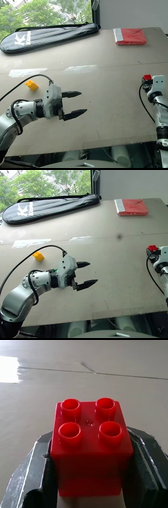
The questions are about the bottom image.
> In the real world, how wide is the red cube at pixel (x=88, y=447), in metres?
0.031 metres, roughly.
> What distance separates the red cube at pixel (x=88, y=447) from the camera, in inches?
Maybe 2.6 inches.
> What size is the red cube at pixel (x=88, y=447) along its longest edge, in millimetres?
45 millimetres.
